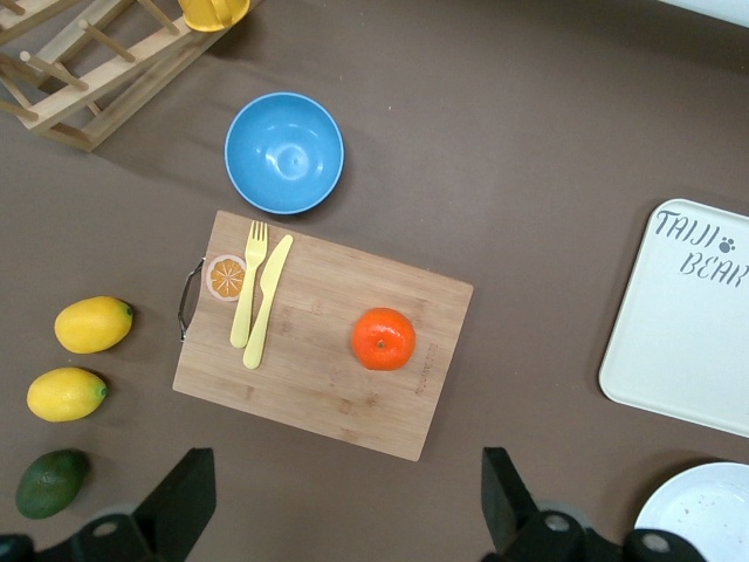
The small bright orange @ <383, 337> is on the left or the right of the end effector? Right
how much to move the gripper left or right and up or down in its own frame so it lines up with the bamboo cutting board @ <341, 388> Left: 3.7 cm, then down: 10.2 cm
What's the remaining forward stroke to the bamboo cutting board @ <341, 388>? 40.0 cm
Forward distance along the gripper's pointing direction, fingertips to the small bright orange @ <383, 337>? 34.3 cm
